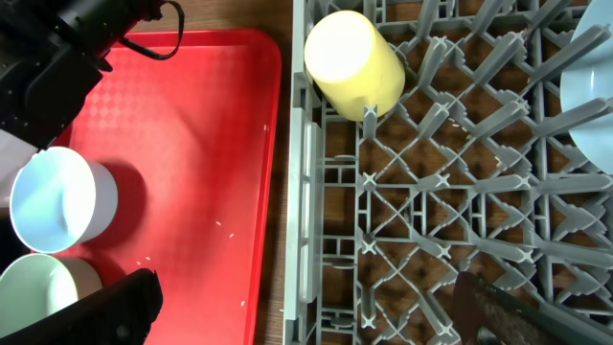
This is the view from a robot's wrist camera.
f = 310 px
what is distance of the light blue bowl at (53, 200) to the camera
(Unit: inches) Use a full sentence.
The distance from the camera to the light blue bowl at (53, 200) is 14.9 inches.
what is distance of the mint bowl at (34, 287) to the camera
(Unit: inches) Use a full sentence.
The distance from the camera to the mint bowl at (34, 287) is 14.3 inches.
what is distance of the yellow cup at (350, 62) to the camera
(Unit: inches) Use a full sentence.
The distance from the camera to the yellow cup at (350, 62) is 9.2 inches.
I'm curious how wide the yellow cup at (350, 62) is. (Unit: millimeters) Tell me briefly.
The yellow cup at (350, 62) is roughly 63 millimeters across.
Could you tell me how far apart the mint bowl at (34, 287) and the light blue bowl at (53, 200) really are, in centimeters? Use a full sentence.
Going straight from the mint bowl at (34, 287) to the light blue bowl at (53, 200) covers 10.2 centimeters.
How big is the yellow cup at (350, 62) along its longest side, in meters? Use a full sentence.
Physically, the yellow cup at (350, 62) is about 0.101 meters in length.
